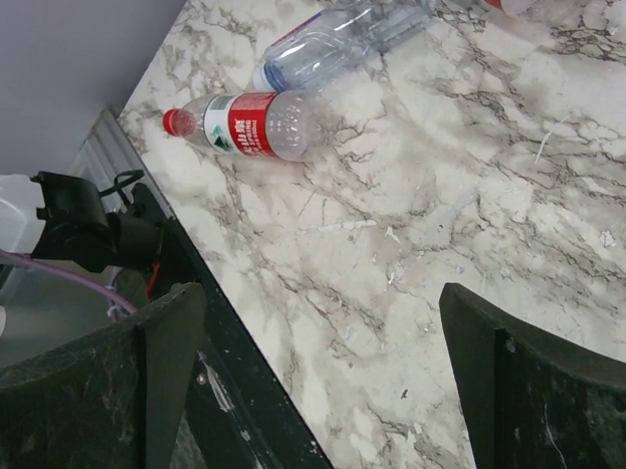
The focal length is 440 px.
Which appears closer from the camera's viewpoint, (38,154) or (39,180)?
(39,180)

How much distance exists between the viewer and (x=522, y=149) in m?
0.314

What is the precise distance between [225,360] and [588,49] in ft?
1.388

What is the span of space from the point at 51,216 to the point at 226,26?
314 mm

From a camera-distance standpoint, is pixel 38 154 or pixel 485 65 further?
pixel 38 154

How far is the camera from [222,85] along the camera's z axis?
1.781 feet

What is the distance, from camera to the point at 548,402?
70 millimetres

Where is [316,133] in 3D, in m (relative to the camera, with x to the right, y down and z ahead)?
(0.003, -0.093, 0.401)

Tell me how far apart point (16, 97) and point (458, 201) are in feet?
2.083

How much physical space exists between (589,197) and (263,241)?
0.296 m

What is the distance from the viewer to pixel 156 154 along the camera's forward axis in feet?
1.982

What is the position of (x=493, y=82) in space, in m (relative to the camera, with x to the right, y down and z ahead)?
(0.144, -0.120, 0.336)

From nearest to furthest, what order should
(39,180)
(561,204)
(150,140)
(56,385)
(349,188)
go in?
(56,385) → (561,204) → (349,188) → (39,180) → (150,140)

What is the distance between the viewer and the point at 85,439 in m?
0.082

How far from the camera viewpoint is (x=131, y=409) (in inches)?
3.89

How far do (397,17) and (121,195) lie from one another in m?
0.407

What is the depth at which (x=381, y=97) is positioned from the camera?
15.70 inches

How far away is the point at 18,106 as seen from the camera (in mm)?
647

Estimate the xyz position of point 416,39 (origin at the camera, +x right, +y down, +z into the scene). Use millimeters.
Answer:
(94, -176, 387)

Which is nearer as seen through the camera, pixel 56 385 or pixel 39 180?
pixel 56 385

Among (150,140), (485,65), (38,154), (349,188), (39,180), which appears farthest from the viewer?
(38,154)

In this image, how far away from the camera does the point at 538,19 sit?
0.323m

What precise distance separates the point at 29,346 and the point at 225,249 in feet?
1.532
